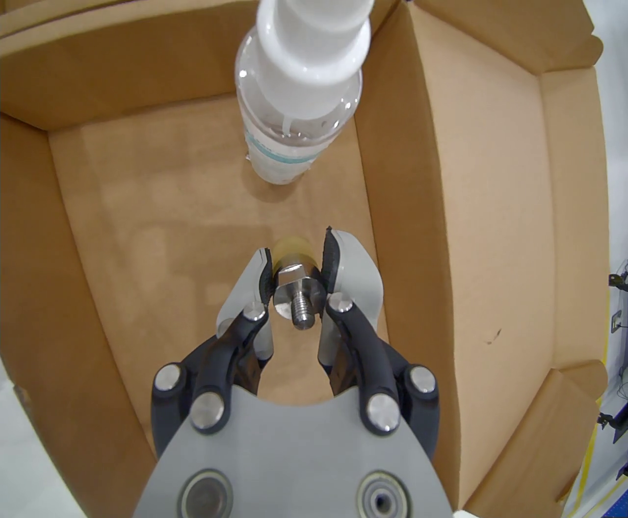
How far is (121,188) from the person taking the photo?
0.15 meters

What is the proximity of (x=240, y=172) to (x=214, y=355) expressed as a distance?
12.5 cm

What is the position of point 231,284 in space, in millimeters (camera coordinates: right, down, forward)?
(-53, 25, 169)

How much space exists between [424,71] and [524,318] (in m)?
0.20

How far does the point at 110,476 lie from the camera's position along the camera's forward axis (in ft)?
0.42

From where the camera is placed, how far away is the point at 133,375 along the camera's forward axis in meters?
0.16

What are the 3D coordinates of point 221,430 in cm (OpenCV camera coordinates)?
(-2.0, 4.3, 5.4)

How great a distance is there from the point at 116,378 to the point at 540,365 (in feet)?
1.24

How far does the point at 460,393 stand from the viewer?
13.3 centimetres

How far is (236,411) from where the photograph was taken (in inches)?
2.27

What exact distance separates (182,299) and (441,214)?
171 millimetres

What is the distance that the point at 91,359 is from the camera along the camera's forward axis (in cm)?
14.2

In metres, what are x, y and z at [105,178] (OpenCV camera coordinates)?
(-0.129, -0.047, 0.148)

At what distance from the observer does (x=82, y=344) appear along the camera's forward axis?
0.14 meters

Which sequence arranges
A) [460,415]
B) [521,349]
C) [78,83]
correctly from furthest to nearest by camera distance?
1. [521,349]
2. [460,415]
3. [78,83]

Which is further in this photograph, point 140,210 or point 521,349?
point 521,349

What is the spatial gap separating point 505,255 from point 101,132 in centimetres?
28.0

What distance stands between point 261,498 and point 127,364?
0.560 ft

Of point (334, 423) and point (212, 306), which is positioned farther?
point (212, 306)

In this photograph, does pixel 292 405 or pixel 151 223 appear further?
pixel 292 405

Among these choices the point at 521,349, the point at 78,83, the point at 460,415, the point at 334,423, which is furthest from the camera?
the point at 521,349

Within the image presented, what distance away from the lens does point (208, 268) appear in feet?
0.54

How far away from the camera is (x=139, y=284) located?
0.16m
